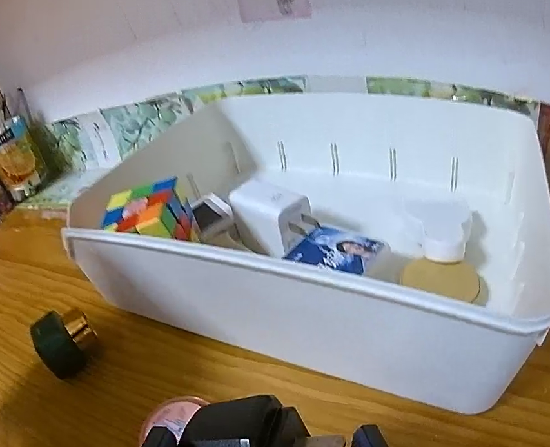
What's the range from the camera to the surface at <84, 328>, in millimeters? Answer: 251
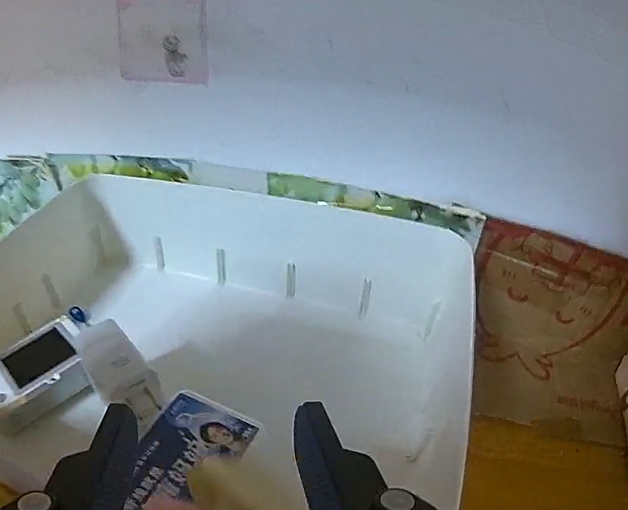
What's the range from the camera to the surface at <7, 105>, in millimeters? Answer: 343
